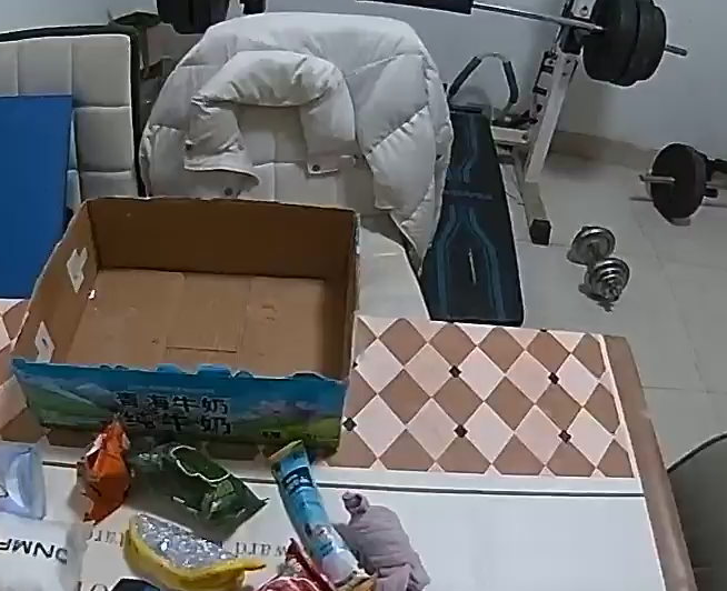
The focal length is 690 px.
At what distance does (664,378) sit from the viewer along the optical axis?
5.631 feet

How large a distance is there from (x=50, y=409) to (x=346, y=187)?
84.0 cm

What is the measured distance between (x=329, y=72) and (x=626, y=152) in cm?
166.6

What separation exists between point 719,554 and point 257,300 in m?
0.575

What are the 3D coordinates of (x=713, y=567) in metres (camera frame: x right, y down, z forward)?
(0.341, 0.263, 0.573)

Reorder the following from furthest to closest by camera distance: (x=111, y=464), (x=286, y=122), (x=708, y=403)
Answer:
1. (x=708, y=403)
2. (x=286, y=122)
3. (x=111, y=464)

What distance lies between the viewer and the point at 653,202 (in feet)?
7.753

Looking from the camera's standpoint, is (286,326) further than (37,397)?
Yes

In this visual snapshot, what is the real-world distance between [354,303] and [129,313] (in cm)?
28.0

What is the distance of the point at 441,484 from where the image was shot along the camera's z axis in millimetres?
646

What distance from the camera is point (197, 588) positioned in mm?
535

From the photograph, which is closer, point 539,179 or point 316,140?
point 316,140

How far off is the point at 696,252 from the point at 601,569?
1881mm

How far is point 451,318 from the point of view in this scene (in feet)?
5.495

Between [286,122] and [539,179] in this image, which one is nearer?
[286,122]

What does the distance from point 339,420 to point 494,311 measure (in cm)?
112.8

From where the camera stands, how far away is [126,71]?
1172 mm

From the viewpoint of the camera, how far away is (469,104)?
2.345 metres

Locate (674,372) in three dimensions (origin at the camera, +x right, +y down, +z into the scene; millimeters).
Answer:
(848, 199, 1737)

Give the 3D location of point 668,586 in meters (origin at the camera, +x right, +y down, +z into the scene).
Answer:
(0.290, 0.276, 0.568)

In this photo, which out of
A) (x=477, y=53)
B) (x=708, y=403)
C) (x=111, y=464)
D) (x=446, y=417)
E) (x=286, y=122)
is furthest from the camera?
(x=477, y=53)

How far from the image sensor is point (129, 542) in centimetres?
57.0

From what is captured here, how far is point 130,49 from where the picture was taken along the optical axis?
115.2 cm
